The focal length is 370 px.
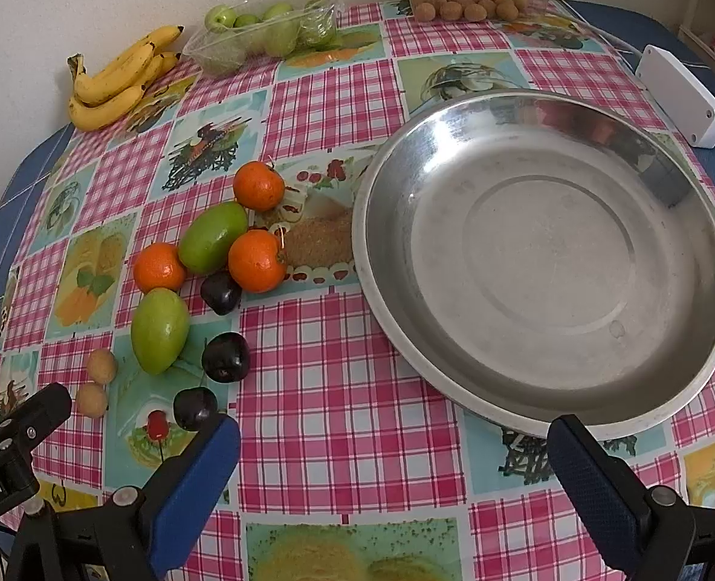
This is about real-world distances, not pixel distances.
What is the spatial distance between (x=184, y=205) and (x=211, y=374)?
0.16m

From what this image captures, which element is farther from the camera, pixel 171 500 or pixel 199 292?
pixel 199 292

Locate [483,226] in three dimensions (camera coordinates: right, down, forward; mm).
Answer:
(77, -40, 215)

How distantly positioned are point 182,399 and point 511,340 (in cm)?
18.4

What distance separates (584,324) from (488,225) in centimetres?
8.3

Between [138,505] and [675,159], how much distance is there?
315mm

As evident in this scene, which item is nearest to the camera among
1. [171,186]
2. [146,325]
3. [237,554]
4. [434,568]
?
[434,568]

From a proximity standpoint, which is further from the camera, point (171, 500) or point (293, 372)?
point (293, 372)

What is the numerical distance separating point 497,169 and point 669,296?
0.14m

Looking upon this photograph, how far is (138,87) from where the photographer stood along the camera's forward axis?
39.6 centimetres

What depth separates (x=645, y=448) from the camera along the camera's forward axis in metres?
0.14

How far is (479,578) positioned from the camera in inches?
5.08

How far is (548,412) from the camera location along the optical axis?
147mm

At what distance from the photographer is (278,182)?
23.8cm

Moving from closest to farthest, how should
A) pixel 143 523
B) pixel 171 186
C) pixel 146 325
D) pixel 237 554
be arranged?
pixel 143 523
pixel 237 554
pixel 146 325
pixel 171 186

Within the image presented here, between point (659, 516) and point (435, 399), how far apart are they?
13.4cm

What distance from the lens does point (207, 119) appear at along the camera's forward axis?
13.15 inches

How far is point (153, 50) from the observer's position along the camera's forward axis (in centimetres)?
37.6

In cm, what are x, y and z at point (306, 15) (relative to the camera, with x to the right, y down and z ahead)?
(-6.0, -28.8, 30.7)

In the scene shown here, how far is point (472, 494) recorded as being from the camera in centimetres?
15.1

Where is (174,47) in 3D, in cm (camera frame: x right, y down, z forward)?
(-28.5, -37.0, 42.4)

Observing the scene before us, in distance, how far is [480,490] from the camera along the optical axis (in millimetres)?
152

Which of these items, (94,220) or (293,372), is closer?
(293,372)
